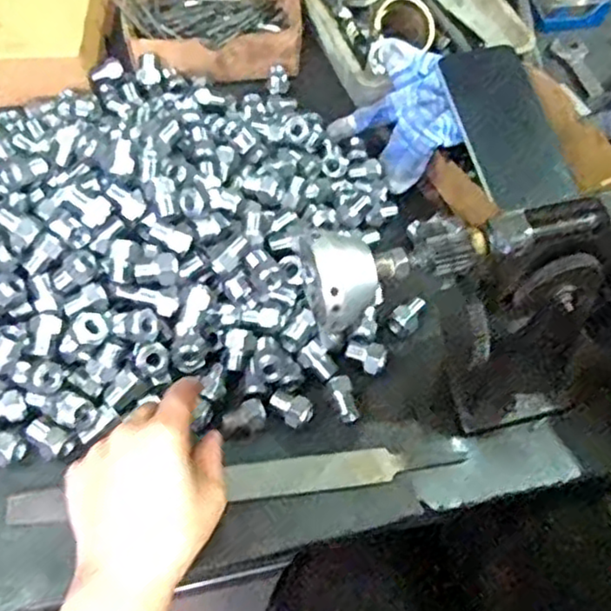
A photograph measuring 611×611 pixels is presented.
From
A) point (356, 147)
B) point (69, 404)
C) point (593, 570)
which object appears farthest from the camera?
point (356, 147)

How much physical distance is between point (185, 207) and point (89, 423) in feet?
0.54

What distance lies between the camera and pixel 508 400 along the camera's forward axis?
1.624 feet

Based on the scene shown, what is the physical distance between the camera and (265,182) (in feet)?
1.77

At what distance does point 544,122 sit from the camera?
59.7cm

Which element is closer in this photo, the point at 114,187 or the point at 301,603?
the point at 114,187

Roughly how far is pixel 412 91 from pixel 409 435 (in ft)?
0.97

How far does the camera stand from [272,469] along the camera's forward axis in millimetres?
474

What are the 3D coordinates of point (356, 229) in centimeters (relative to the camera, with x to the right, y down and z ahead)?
(4.2, -6.1, 56.5)

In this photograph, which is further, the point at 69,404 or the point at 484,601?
the point at 484,601

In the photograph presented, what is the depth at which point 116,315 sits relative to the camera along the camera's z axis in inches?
19.18

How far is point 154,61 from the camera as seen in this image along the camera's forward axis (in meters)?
0.66

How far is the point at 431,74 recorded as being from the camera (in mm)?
602

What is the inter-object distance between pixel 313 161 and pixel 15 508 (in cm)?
35.9

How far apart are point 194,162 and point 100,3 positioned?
0.28 meters

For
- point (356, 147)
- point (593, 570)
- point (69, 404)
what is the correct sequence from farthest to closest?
point (356, 147) > point (593, 570) > point (69, 404)

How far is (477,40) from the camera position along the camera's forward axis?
699 mm

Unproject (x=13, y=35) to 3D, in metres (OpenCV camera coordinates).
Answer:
(-0.271, -0.250, 0.647)

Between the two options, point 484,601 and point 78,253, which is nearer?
point 78,253

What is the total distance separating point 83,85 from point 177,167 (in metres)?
0.21

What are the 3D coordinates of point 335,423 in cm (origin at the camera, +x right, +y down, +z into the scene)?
(2.1, 8.4, 48.8)

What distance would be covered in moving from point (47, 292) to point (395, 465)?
26.8 centimetres

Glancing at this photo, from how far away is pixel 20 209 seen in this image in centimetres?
48.6
